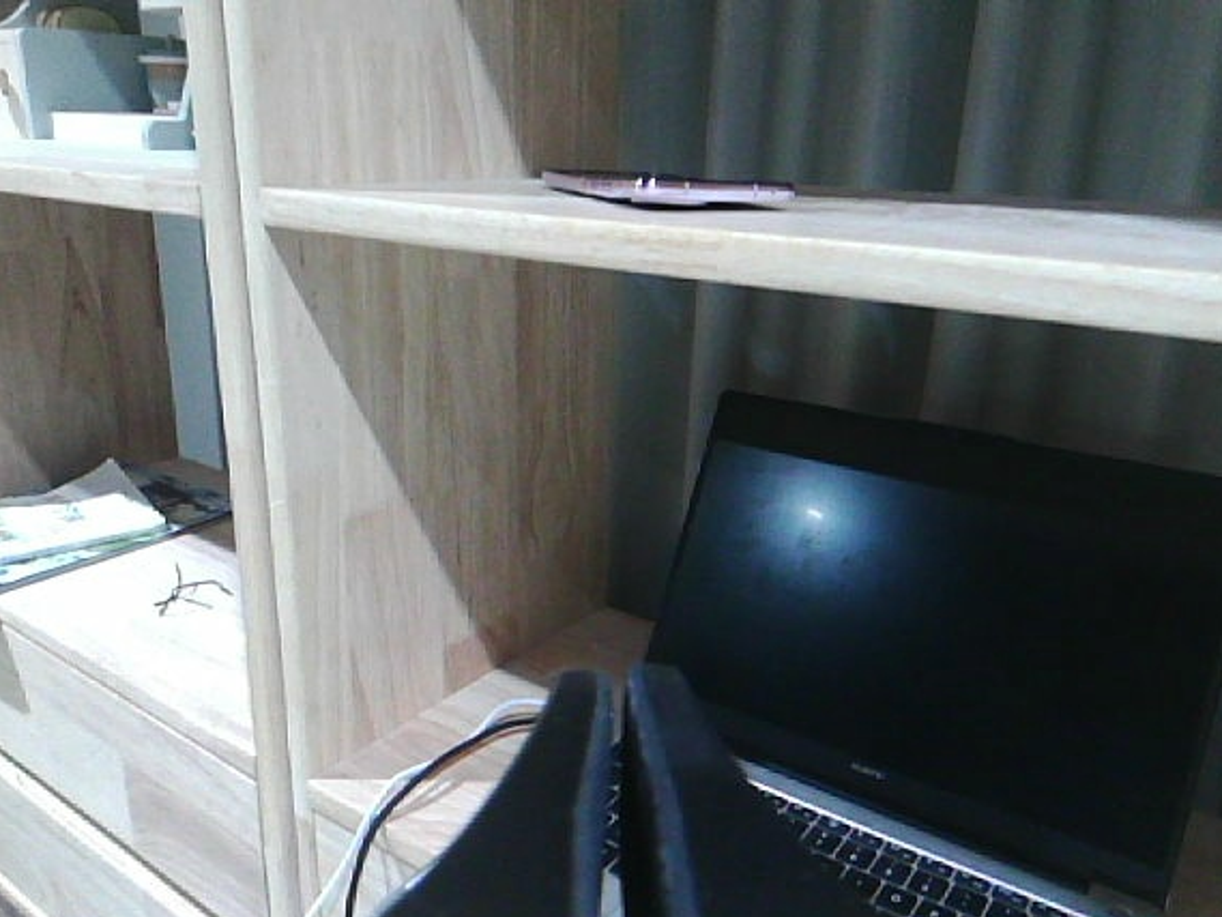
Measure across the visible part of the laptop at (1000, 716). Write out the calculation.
Real size ~ 29.8 cm
Endpoints: (655, 630), (1197, 766)
Size in pixels = sqrt((1197 - 655)**2 + (766 - 630)**2) = 559 px
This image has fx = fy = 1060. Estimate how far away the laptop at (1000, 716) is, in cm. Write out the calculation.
Distance from the camera = focal length * real size / size in pixels = 1060 * 29.8 / 559 = 56.5 cm
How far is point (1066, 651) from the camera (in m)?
0.55
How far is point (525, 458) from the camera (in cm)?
72.4
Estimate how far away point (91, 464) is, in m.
1.10
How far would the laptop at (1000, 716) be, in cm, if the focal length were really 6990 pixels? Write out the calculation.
Distance from the camera = focal length * real size / size in pixels = 6990 * 29.8 / 559 = 372.6 cm
